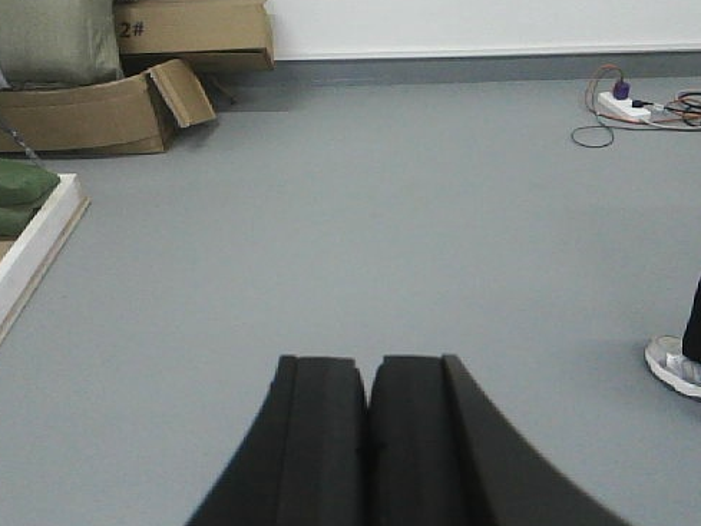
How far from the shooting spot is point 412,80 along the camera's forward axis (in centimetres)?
270.1

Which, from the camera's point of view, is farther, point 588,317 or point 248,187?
point 248,187

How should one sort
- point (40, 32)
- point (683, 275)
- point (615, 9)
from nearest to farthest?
point (683, 275), point (40, 32), point (615, 9)

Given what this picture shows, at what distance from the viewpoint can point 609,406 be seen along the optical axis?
133.0 centimetres

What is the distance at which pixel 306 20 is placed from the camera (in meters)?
2.574

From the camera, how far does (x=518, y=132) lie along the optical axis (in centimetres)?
232.6

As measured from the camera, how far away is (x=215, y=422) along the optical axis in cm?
133.8

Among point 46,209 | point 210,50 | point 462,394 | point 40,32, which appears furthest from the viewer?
point 210,50

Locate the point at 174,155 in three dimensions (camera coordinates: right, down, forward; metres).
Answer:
(-0.562, -0.345, 2.263)

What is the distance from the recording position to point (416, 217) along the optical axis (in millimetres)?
1909

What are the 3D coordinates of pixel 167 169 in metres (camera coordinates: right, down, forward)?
(-0.565, -0.289, 2.190)

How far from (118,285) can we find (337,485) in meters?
1.688

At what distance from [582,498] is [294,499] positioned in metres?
0.037

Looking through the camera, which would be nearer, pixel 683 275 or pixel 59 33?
pixel 683 275

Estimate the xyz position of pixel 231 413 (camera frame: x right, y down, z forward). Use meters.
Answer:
(-0.221, 0.279, 1.353)

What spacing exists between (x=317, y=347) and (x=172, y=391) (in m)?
0.295

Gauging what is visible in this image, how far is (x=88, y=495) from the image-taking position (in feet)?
3.993

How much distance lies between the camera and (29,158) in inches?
89.30

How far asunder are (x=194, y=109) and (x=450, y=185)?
0.886 meters

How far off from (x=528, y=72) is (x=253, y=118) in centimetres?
106.6

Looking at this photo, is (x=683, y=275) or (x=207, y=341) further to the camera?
(x=683, y=275)

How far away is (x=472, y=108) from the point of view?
2503 mm

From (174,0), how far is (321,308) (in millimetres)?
1404
